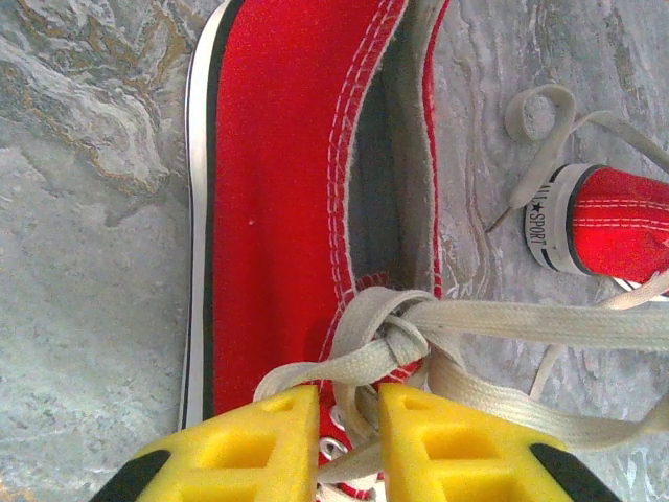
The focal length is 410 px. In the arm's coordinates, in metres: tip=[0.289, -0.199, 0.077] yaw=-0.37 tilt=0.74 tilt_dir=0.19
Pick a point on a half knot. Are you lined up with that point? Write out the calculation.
Half knot: at (397, 335)
Where the gripper would land if lowered vertically: (345, 406)
Error right in the image: about 0.005 m
Error up in the image: about 0.018 m
Image right, in the arm's axes = (cos(yaw), sin(yaw)) = (cos(-0.37), sin(-0.37)) = (0.932, -0.362)
Image up, in the arm's axes = (-sin(yaw), cos(yaw)) = (0.362, 0.932)
Move = error right * image right + error up * image up = 0.005 * (0.932, -0.362) + 0.018 * (0.362, 0.932) = (0.011, 0.015) m
Target = tip + move = (0.289, -0.199) + (0.011, 0.015) = (0.300, -0.184) m
Distance to move = sqrt(0.011^2 + 0.015^2) = 0.019 m
Lined up (within 0.02 m)? 0.019 < 0.02, so yes
